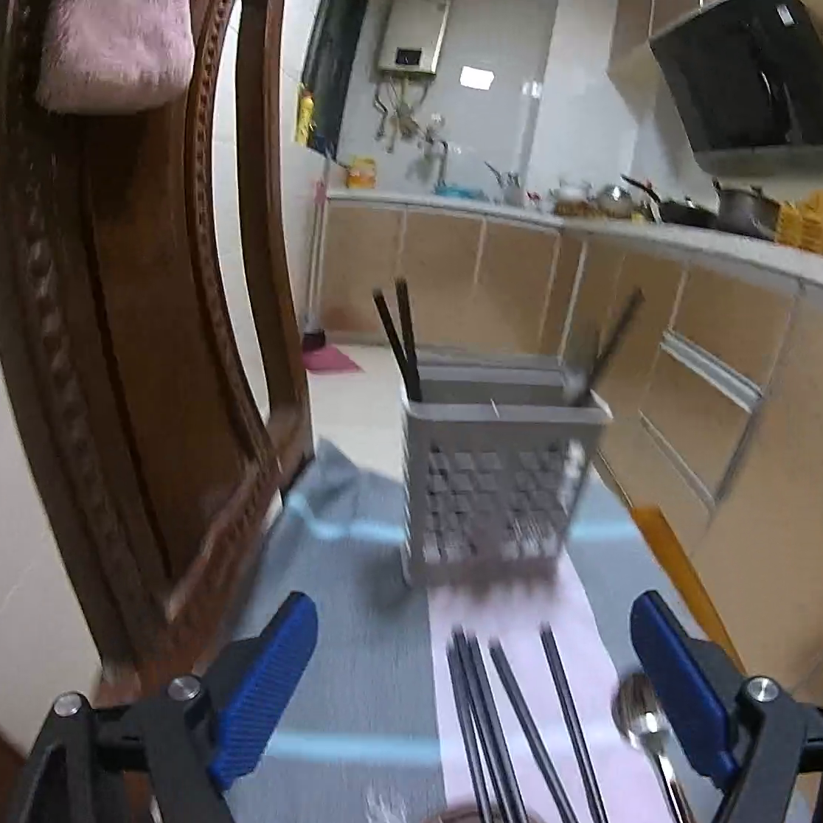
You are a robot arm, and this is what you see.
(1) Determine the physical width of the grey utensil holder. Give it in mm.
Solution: 135 mm
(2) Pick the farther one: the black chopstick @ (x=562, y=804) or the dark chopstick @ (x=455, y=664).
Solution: the dark chopstick
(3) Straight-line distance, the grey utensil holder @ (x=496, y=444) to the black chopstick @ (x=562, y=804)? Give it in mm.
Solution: 234 mm
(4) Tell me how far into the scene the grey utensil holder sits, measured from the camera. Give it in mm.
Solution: 301 mm
